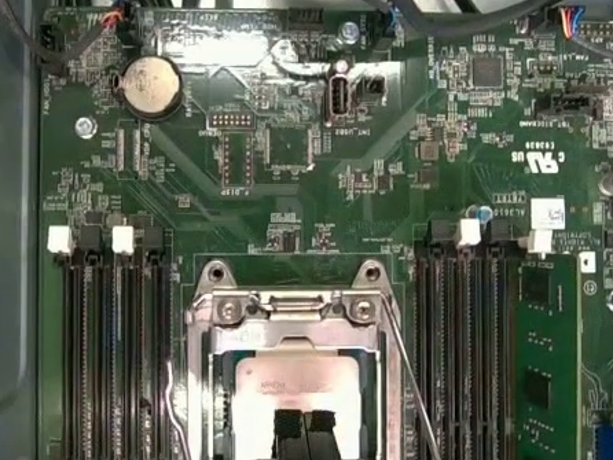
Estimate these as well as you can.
The scene depth at the green motherboard @ (x=292, y=161) is 197mm.
Comparing how far the spot at (x=336, y=214) and the spot at (x=3, y=213) are from the camera, the nearer is the spot at (x=3, y=213).
In camera coordinates, the small flat square cpu @ (x=292, y=374) has a depth of 188mm.
